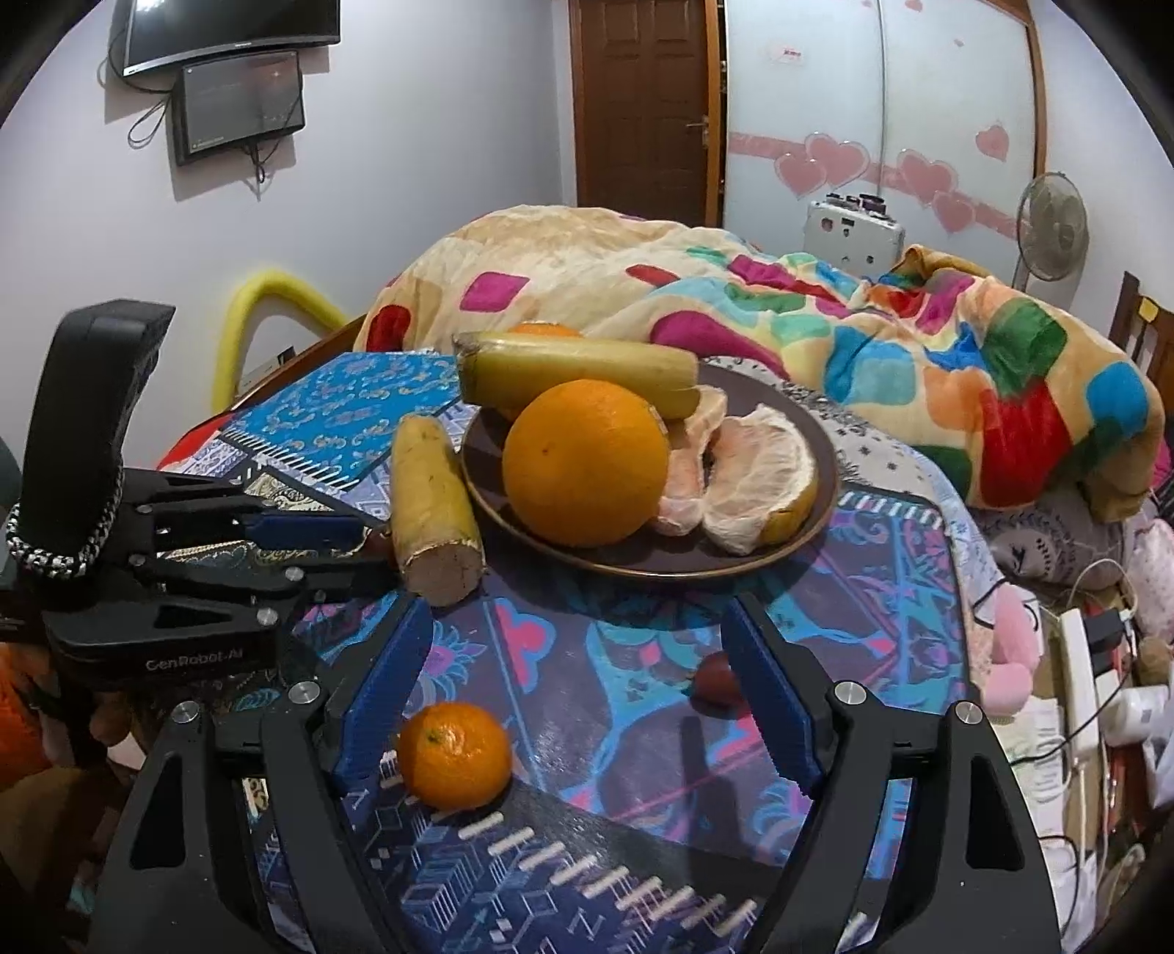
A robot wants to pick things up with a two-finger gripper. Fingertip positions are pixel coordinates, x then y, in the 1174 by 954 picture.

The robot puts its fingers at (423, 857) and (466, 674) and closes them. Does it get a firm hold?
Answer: Yes

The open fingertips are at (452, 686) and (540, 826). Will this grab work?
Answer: Yes

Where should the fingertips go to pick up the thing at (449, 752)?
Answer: [[393, 820], [527, 710]]

